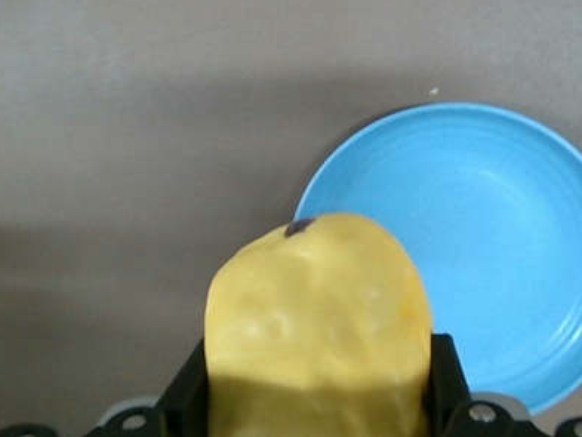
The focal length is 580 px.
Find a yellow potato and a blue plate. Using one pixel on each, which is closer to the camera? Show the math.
Yellow potato: pixel (316, 348), depth: about 12.4 cm
Blue plate: pixel (523, 239), depth: about 34.1 cm
Compare the depths: 12.4 < 34.1
Closer to the camera: yellow potato
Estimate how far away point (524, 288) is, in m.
0.344
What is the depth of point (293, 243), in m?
0.137
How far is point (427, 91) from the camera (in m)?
0.344
